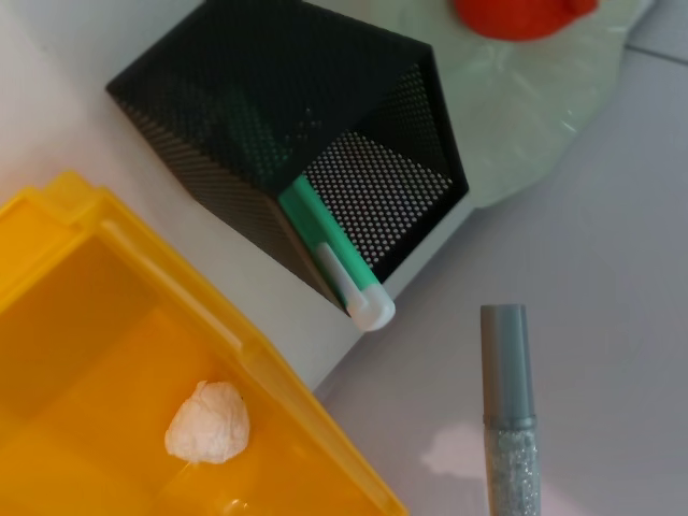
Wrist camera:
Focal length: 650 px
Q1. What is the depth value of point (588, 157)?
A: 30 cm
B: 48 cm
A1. B

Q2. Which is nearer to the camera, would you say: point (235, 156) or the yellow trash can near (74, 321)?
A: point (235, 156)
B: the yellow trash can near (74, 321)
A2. A

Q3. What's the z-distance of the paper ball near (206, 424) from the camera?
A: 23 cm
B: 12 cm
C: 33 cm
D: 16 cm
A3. C

